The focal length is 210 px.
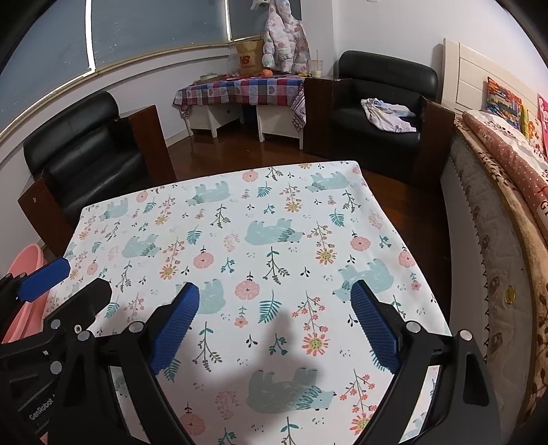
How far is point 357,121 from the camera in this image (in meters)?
1.026

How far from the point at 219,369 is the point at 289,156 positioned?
1.422m

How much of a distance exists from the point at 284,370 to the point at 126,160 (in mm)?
1180

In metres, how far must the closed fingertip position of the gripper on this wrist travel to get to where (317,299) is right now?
0.070

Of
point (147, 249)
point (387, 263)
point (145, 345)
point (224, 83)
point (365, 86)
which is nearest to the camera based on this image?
point (145, 345)

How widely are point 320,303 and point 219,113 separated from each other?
1.998 meters

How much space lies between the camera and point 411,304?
0.159 meters

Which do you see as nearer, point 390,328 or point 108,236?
point 390,328

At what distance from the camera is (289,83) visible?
113.3 cm

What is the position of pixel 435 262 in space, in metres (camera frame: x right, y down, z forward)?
(0.688, 0.157, 0.703)

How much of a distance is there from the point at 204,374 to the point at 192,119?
218.2 cm

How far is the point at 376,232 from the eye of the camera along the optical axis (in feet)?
0.741

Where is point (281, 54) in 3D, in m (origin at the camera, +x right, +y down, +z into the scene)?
(0.049, -1.314, 1.227)

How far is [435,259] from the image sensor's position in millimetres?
712

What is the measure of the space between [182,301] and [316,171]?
0.901ft

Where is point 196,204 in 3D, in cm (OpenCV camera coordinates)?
(-11.1, -3.0, 28.5)

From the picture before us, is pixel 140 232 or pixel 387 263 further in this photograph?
pixel 140 232

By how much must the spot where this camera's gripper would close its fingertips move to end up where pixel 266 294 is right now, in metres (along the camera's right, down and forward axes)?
(-0.009, 0.027, 0.059)

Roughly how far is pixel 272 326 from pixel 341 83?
1.409 metres

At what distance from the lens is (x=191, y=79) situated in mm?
1644

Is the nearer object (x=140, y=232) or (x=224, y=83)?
(x=140, y=232)

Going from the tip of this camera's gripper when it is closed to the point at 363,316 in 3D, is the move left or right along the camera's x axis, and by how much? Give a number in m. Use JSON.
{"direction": "right", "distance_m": 0.045}

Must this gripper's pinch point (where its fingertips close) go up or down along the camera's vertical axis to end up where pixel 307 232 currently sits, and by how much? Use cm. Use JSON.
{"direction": "up", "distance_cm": 2.9}

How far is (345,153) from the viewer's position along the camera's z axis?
1.215m

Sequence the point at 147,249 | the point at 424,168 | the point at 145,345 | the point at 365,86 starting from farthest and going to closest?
the point at 365,86 → the point at 424,168 → the point at 147,249 → the point at 145,345

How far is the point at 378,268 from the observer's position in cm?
19.5

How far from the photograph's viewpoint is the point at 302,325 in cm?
16.4
